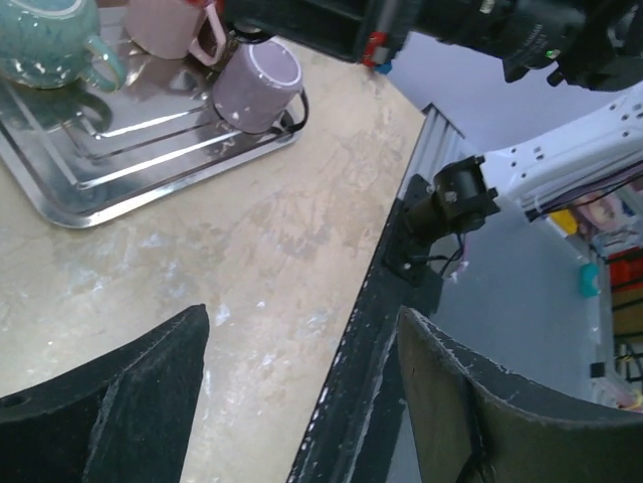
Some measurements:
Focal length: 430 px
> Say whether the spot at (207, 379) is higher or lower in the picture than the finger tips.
In the picture, the spot at (207, 379) appears lower than the finger tips.
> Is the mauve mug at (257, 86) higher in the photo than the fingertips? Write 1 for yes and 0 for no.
1.
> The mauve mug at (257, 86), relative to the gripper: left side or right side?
The mauve mug at (257, 86)? left.
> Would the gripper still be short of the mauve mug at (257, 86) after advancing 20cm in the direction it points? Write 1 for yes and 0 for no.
1
